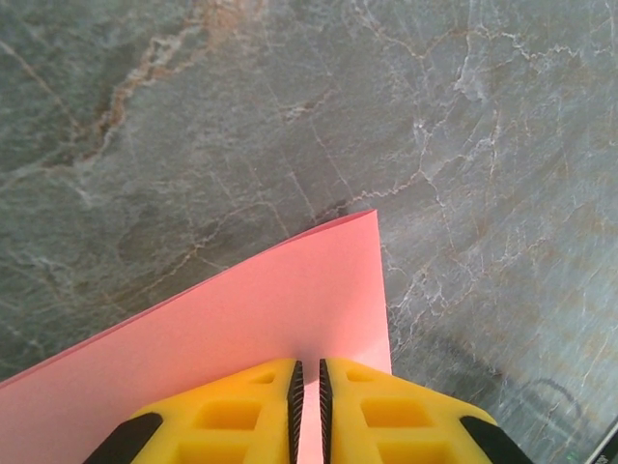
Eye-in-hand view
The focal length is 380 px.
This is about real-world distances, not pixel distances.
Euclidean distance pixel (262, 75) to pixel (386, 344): 8.0 cm
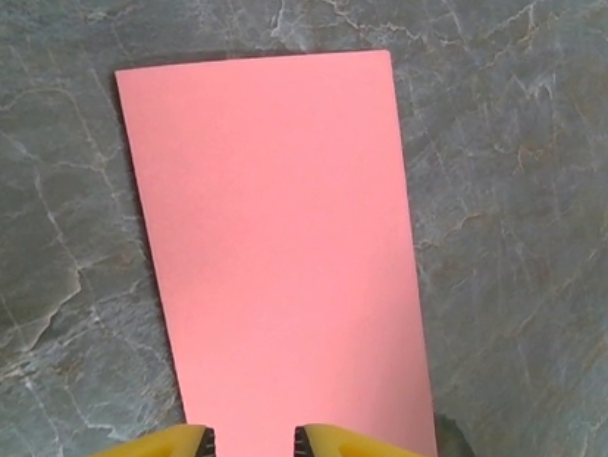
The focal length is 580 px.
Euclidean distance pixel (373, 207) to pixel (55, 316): 10.2 cm
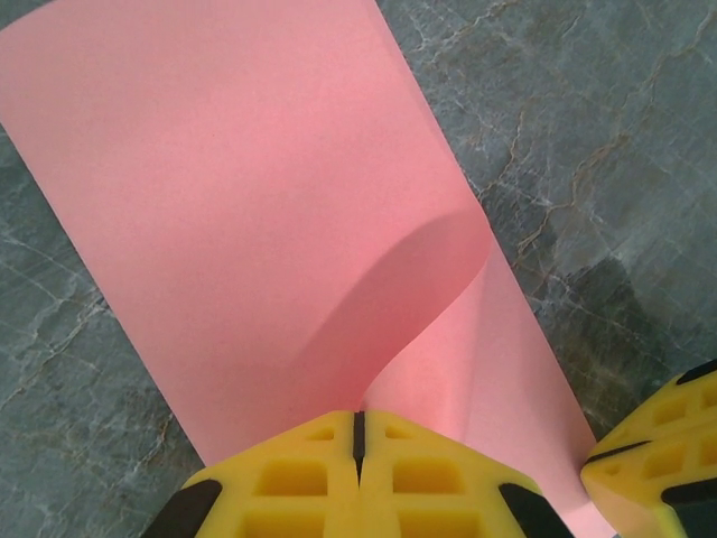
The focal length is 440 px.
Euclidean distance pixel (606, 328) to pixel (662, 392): 2.3 cm
